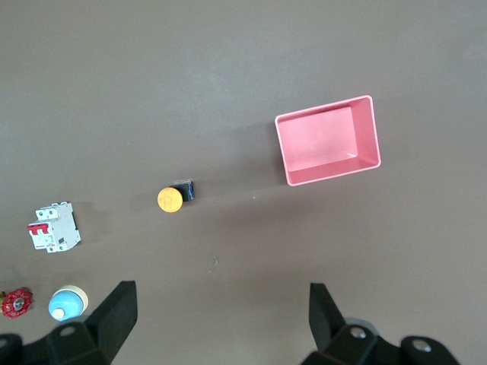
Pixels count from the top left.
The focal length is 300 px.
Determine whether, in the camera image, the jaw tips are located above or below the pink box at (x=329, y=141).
Below.
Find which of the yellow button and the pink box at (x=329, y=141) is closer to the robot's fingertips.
The yellow button.
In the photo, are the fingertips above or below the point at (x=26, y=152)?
Below.
